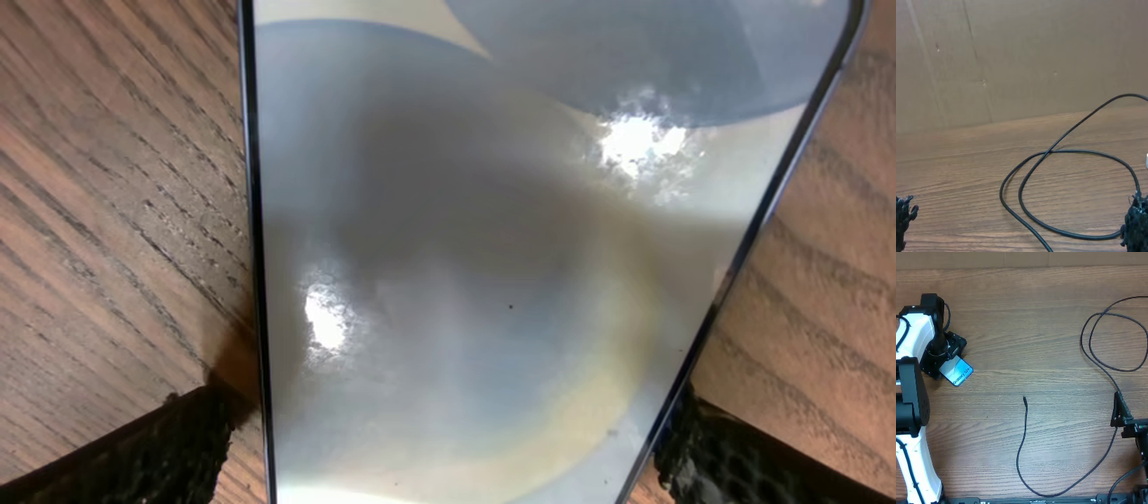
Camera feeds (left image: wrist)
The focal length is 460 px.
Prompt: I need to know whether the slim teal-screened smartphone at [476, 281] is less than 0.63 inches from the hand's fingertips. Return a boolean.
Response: False

